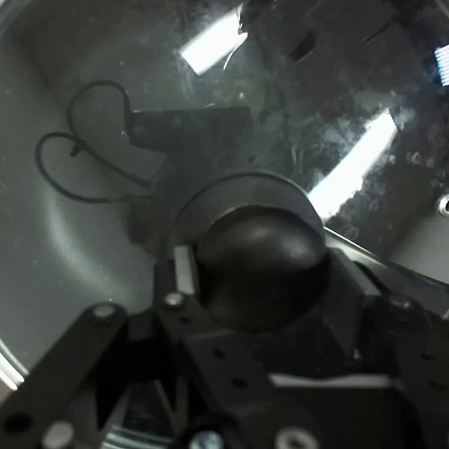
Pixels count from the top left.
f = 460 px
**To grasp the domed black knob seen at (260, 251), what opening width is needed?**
approx. 4.2 cm

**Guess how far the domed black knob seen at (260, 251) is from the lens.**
approx. 14.7 cm

